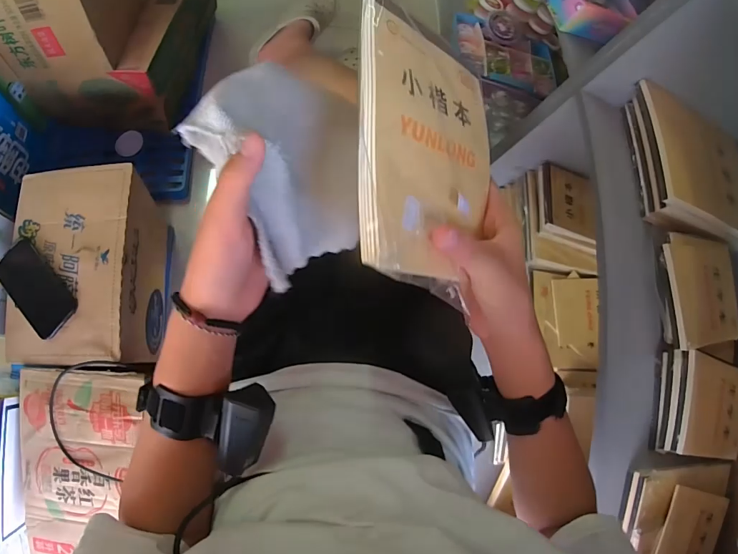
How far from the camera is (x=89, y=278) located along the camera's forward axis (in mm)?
517

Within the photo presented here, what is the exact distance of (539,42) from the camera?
1.11m

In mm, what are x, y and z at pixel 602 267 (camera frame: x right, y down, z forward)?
(296, -21, 503)

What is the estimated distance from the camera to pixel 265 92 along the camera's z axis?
0.27m

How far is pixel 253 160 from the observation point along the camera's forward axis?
22.7 centimetres

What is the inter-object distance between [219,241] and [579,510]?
38.4 cm

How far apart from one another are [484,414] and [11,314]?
2.044ft

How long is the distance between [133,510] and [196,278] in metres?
0.20

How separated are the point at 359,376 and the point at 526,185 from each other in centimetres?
64.1

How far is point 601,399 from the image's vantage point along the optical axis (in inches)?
18.50

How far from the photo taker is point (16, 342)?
0.47 m

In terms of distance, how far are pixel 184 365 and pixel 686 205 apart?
58.1cm

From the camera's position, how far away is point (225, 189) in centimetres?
23.0

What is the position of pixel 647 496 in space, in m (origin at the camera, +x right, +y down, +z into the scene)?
(0.350, 0.247, 0.408)

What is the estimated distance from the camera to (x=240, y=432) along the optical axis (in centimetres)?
28.4

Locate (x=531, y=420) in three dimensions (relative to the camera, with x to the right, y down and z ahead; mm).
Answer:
(137, 114, 332)

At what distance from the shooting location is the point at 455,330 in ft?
1.26

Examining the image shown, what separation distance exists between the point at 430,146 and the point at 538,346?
6.53 inches
